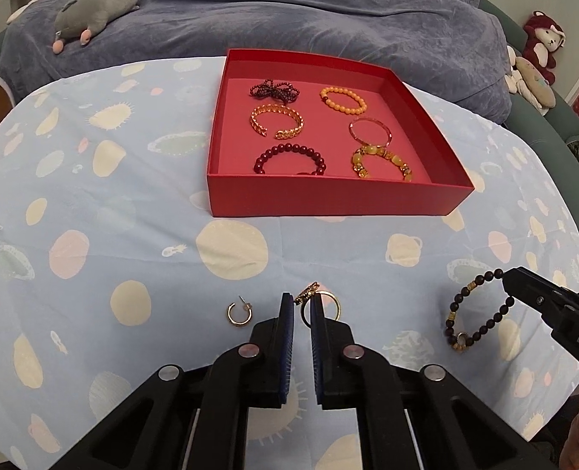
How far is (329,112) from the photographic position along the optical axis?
0.30 m

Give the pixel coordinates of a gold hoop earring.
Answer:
[332,305]

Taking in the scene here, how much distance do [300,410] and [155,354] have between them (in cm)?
10.2

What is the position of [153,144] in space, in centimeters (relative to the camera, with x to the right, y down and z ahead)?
(-14.2, -9.2, 23.4)

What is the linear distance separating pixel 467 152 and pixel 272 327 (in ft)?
1.32

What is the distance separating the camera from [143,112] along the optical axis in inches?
10.20

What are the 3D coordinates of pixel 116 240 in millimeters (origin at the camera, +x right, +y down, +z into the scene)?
(-139, 4, 178)

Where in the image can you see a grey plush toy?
[96,7]

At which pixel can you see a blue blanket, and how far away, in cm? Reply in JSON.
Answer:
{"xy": [300, 7], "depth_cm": 74.1}

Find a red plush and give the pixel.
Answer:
(543, 41)

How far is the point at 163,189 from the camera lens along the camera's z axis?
8.05 inches

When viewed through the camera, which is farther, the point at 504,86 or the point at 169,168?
the point at 504,86

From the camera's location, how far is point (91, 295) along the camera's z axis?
0.15 m

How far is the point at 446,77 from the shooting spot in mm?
729

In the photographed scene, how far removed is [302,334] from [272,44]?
2.623ft

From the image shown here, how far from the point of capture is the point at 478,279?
162mm

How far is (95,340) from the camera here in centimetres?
13.7

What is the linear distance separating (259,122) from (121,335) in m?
0.24

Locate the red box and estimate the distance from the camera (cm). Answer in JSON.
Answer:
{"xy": [335, 205], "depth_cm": 20.6}

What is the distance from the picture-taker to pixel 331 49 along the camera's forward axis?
2.185 feet

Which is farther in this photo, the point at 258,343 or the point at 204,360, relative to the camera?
the point at 204,360

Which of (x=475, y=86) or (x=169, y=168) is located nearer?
(x=169, y=168)
